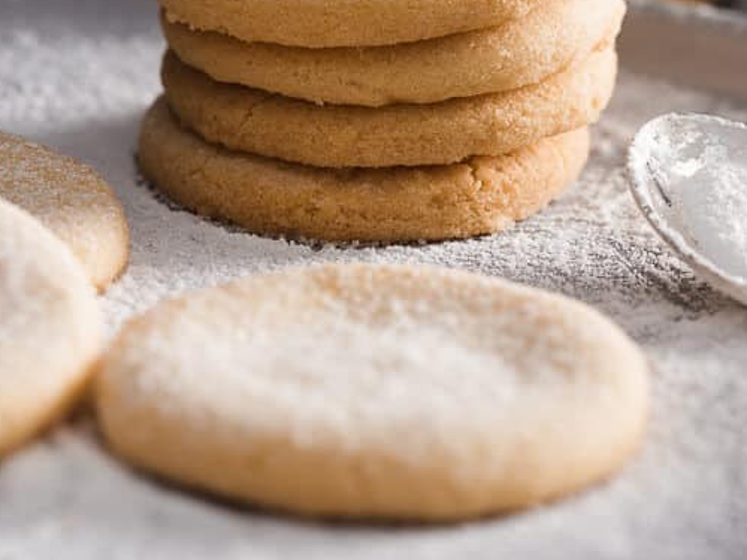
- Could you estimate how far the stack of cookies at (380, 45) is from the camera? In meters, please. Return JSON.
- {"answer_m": 0.408}
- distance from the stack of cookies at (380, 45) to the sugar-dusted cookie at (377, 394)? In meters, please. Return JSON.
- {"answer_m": 0.067}
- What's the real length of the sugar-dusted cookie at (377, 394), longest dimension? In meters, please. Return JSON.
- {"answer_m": 0.059}
